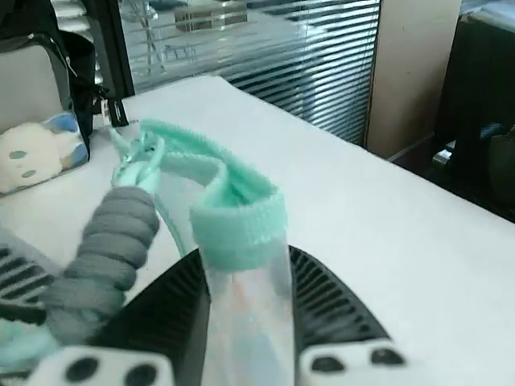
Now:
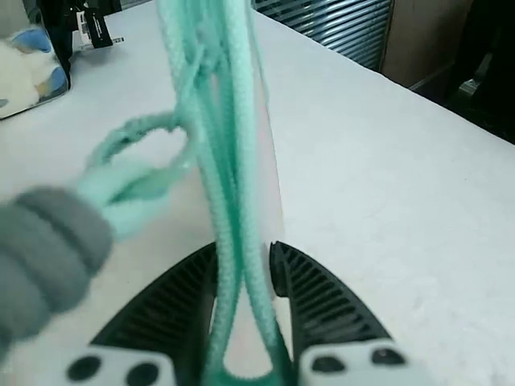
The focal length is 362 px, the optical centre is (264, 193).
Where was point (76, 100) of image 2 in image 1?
[94, 170]
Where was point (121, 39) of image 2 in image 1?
[136, 121]
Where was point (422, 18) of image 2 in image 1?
[402, 99]
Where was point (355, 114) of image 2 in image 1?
[341, 183]
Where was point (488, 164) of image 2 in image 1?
[461, 227]
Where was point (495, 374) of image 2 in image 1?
out of view
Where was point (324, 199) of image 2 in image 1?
[315, 257]
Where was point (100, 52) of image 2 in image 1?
[117, 130]
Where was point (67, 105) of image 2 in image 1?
[86, 175]
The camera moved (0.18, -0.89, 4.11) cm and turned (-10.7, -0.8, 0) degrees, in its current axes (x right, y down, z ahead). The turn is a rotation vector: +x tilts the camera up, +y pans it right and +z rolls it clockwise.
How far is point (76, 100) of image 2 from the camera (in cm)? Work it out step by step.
Same point in image 1: (94, 170)
Lens distortion: small
With the camera's turn undone = (94, 170) rotated by (10.7, 0.8, 0) degrees = (95, 101)
Parallax in x = 95 − 76 = 19 px
Pixels from centre = 95 − 264 = -169 px
Depth = (focal length × move right − pixels from centre × move ahead) ÷ parallax = (362 × 0.18 − (-169) × 4.11) ÷ 19 = (65.16 − (-694.59)) ÷ 19 = 759.75 ÷ 19 = 40.0 cm
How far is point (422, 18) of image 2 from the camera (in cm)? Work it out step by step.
Same point in image 1: (402, 99)
Lens distortion: small
With the camera's turn undone = (402, 99) rotated by (10.7, 0.8, 0) degrees = (418, 21)
Parallax in x = 418 − 422 = -4 px, too small to triangulate
Depth by eye ≈ 116.5 cm
